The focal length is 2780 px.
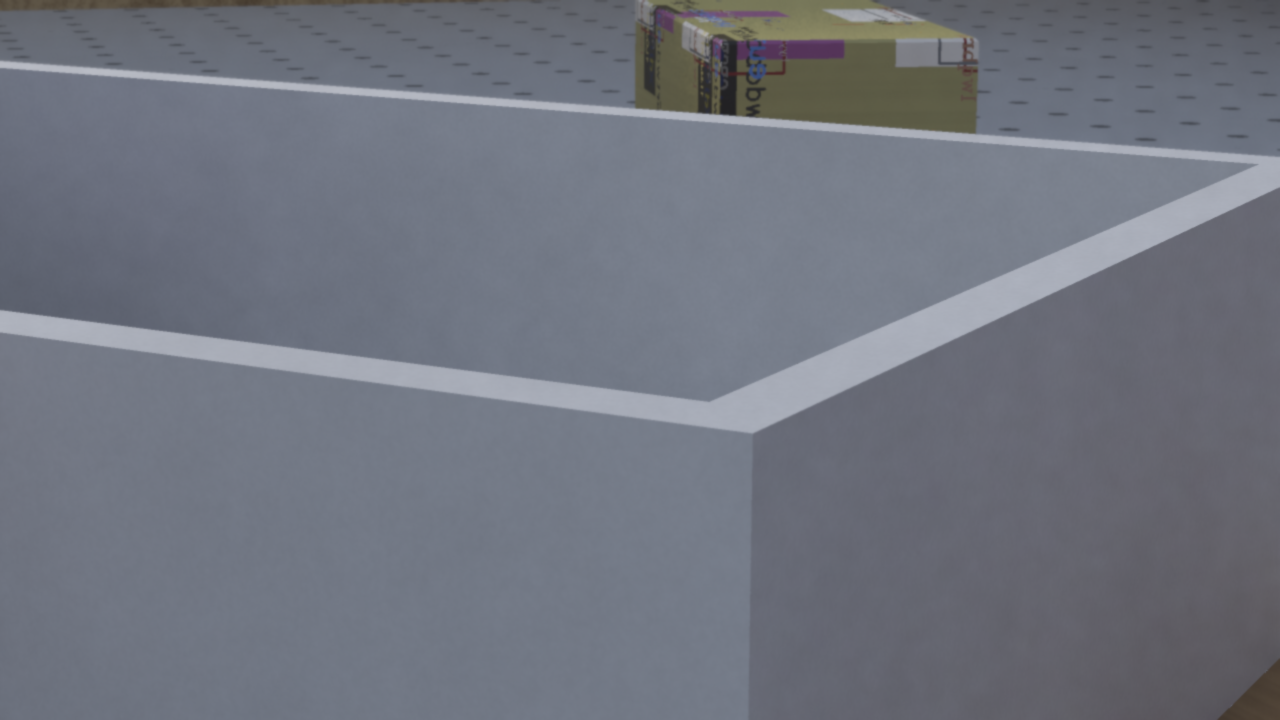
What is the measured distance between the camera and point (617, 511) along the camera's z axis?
0.260 m

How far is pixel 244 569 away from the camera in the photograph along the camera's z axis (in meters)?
0.283

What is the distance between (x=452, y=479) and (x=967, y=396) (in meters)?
0.061

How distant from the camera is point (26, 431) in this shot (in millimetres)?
293

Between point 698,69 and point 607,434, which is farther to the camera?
point 698,69

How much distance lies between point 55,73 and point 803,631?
302 mm

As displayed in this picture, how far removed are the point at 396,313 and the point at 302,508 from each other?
225 millimetres

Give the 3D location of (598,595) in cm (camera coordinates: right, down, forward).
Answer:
(-0.4, 2.2, 26.3)

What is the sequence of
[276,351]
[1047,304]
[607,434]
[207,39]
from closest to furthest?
[607,434] < [276,351] < [1047,304] < [207,39]

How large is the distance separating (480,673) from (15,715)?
61 mm

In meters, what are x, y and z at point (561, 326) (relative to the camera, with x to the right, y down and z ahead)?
(-0.014, -0.006, 0.484)

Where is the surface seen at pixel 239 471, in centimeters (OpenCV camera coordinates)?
(-4.1, 1.1, 28.1)

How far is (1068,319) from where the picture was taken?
32.4cm

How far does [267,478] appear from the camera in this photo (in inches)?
10.99

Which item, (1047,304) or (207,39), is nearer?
(1047,304)

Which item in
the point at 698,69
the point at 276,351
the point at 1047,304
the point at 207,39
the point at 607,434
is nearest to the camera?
the point at 607,434

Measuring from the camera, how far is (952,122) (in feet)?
2.192

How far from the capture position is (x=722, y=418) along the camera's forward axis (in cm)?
25.7

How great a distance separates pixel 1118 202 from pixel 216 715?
0.642 ft

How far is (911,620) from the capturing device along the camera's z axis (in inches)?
11.43

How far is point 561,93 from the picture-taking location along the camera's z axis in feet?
3.701

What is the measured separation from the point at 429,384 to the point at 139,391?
34 millimetres

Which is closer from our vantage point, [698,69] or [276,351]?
[276,351]
